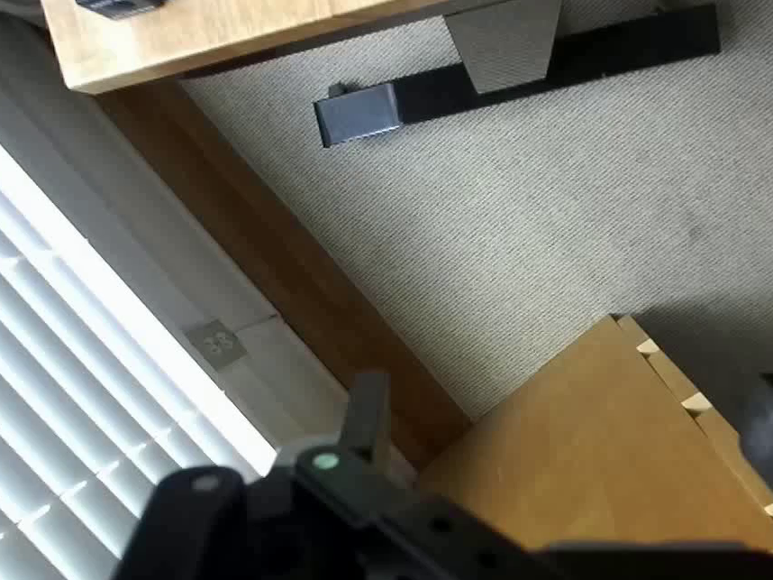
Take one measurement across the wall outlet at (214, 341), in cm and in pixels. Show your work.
Real size ≈ 7.4 cm
Edges: (200, 324), (232, 363)
Apparent size = √((232 - 200)² + (363 - 324)²) = 50 px
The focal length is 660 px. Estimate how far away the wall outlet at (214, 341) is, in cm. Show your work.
Depth = focal length · real size / apparent size = 660 · 7.4 / 50 = 97.7 cm
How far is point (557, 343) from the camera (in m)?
1.211
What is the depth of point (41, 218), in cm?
69.3
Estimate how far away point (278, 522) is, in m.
0.111
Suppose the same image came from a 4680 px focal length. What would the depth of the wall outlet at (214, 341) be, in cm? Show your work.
Depth = focal length · real size / apparent size = 4680 · 7.4 / 50 = 692.6 cm
